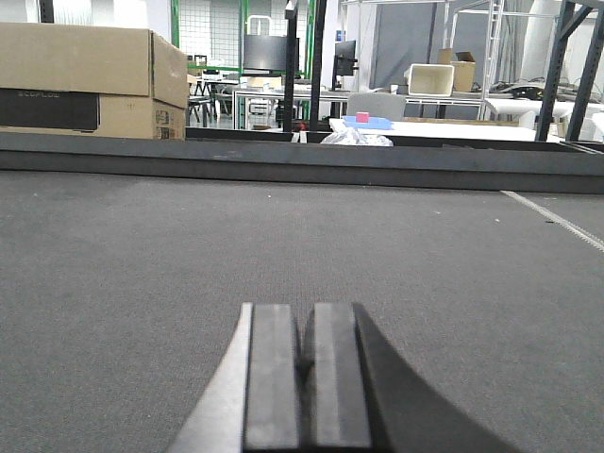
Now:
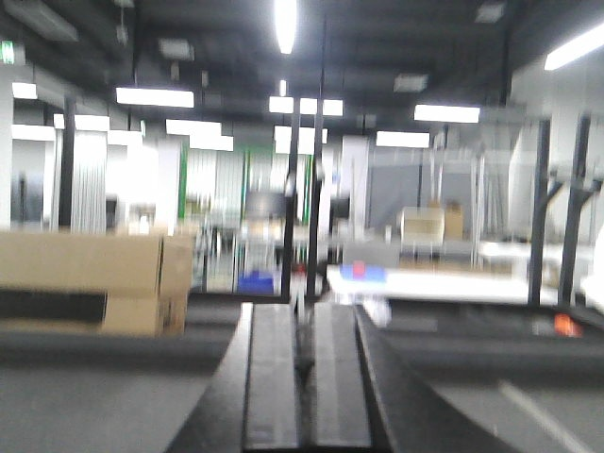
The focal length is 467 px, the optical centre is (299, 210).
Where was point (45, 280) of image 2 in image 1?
[32, 78]
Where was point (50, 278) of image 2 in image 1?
[36, 76]
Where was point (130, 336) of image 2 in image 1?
[127, 138]
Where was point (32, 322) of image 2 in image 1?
[24, 123]
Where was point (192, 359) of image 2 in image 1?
[193, 162]
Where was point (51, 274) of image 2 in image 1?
[37, 71]
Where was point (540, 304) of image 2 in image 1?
[547, 141]
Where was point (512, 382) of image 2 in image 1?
[515, 187]
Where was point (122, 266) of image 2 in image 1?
[111, 64]
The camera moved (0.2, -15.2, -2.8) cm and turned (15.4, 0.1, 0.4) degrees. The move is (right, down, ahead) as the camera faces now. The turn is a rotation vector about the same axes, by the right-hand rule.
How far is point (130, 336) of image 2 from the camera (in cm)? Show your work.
Same point in image 1: (127, 138)
Lens distortion: small
With the camera's turn undone = (127, 138) rotated by (-15.4, -0.1, -0.4) degrees = (127, 266)
Shift in y = 266 - 336 = -70 px
Pixels from centre = 266 - 210 = 56 px
Depth = (focal length · move down - pixels from centre · move ahead) / shift = (467 · (-15.2) - 56 · (-2.8)) / (-70) = (-7098.4 - (-156.8)) / (-70) = -6941.6 / (-70) = 99.2 cm
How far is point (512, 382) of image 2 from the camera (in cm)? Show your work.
Same point in image 1: (515, 187)
Lens distortion: small
With the camera's turn undone = (515, 187) rotated by (-15.4, -0.1, -0.4) degrees = (519, 313)
Shift in y = 313 - 382 = -69 px
Pixels from centre = 313 - 210 = 103 px
Depth = (focal length · move down - pixels from centre · move ahead) / shift = (467 · (-15.2) - 103 · (-2.8)) / (-69) = (-7098.4 - (-288.4)) / (-69) = -6810 / (-69) = 98.7 cm
